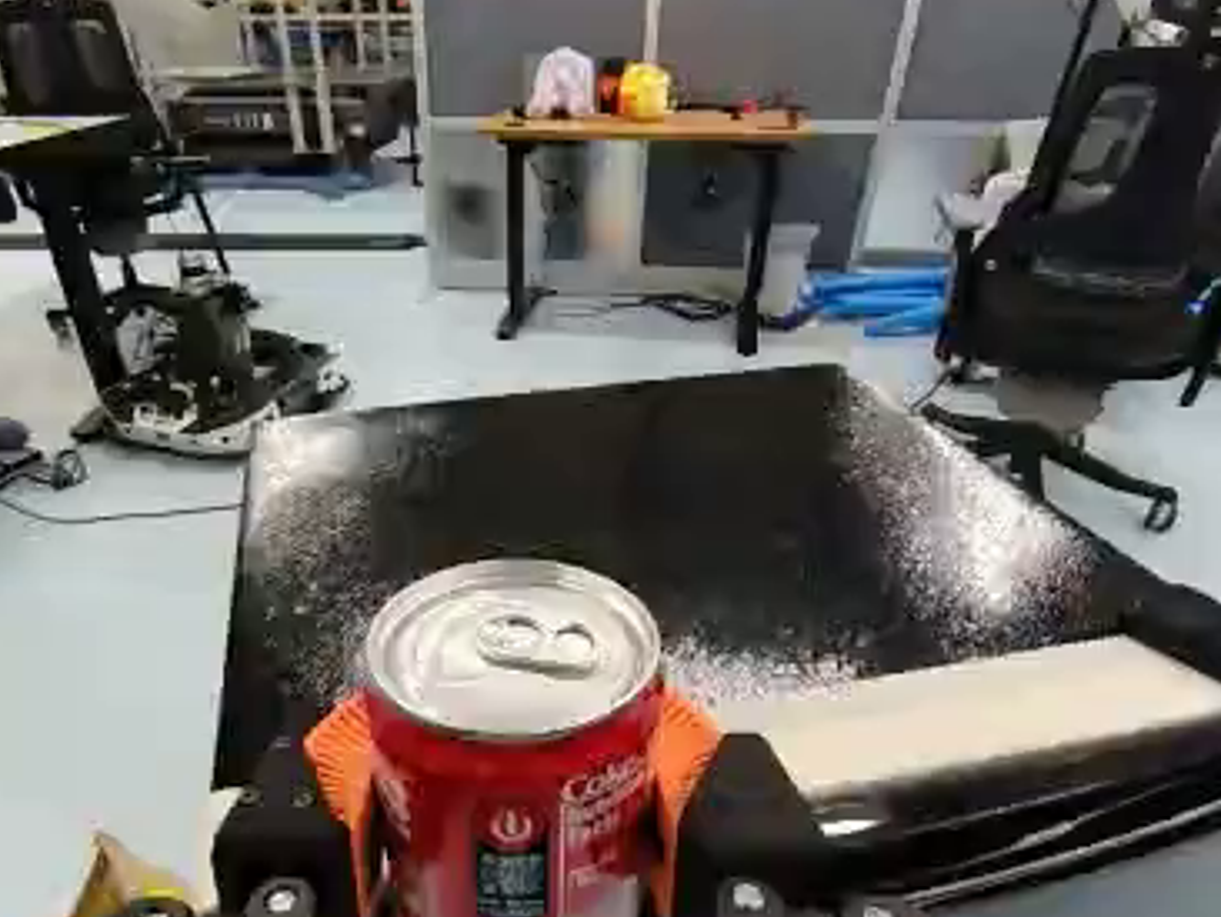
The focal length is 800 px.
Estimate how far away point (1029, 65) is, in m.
2.613
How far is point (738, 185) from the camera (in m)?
2.953
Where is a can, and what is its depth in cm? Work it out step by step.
Location: (512, 671)
Edges: (388, 818), (642, 818)
Size in the image = 642 - 388 = 254 px
True size ≈ 4.9 cm
Depth = focal length * true size / size in the image = 800 * 4.9 / 254 = 15.4 cm
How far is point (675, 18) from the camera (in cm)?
269.7
